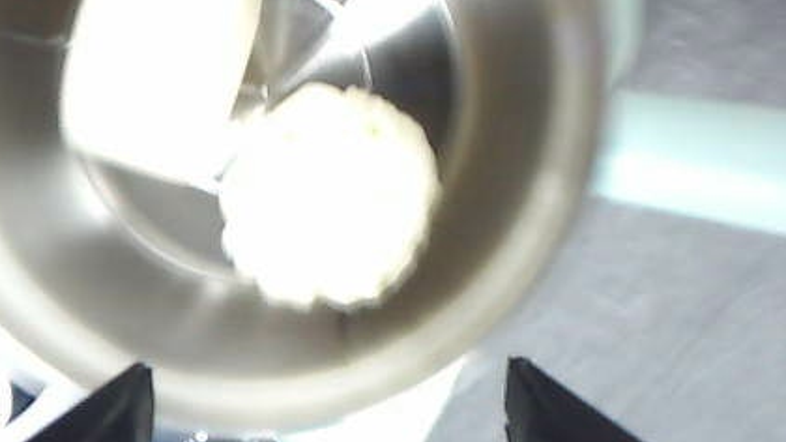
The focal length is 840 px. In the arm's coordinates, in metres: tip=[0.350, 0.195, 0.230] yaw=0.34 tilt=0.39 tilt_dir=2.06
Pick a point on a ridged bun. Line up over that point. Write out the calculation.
Ridged bun: at (330, 195)
Spot straight below the gripper: (348, 317)
Gap right in the picture ~ -0.005 m
Gap up in the picture ~ 0.028 m
Picture right, in the arm's axes = (cos(yaw), sin(yaw)) = (cos(0.34), sin(0.34)) = (0.943, 0.333)
Picture up, in the arm's axes = (-sin(yaw), cos(yaw)) = (-0.333, 0.943)
Move = gap right * picture right + gap up * picture up = -0.005 * (0.943, 0.333) + 0.028 * (-0.333, 0.943) = (-0.014, 0.025) m
Target = tip + move = (0.350, 0.195) + (-0.014, 0.025) = (0.336, 0.220) m
Distance to move = sqrt((-0.014)**2 + 0.025**2) = 0.029 m
Already lined up (within 0.02 m)? 0.029 >= 0.02, so no
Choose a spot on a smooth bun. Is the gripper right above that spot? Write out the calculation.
Smooth bun: at (160, 42)
Spot straight below the gripper: (348, 317)
Gap right in the picture ~ -0.043 m
Gap up in the picture ~ 0.062 m
Picture right, in the arm's axes = (cos(yaw), sin(yaw)) = (cos(0.34), sin(0.34)) = (0.943, 0.333)
Picture up, in the arm's axes = (-sin(yaw), cos(yaw)) = (-0.333, 0.943)
Move = gap right * picture right + gap up * picture up = -0.043 * (0.943, 0.333) + 0.062 * (-0.333, 0.943) = (-0.061, 0.044) m
Target = tip + move = (0.350, 0.195) + (-0.061, 0.044) = (0.289, 0.239) m
Distance to move = sqrt((-0.061)**2 + 0.044**2) = 0.075 m
Lined up (within 0.02 m)? 0.075 >= 0.02, so no
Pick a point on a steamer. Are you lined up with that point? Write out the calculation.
Steamer: at (498, 263)
Spot straight below the gripper: (348, 317)
Gap right in the picture ~ 0.033 m
Gap up in the picture ~ 0.015 m
Picture right, in the arm's axes = (cos(yaw), sin(yaw)) = (cos(0.34), sin(0.34)) = (0.943, 0.333)
Picture up, in the arm's axes = (-sin(yaw), cos(yaw)) = (-0.333, 0.943)
Move = gap right * picture right + gap up * picture up = 0.033 * (0.943, 0.333) + 0.015 * (-0.333, 0.943) = (0.026, 0.025) m
Target = tip + move = (0.350, 0.195) + (0.026, 0.025) = (0.376, 0.220) m
Distance to move = sqrt(0.026**2 + 0.025**2) = 0.036 m
Lined up (within 0.02 m)? 0.036 >= 0.02, so no
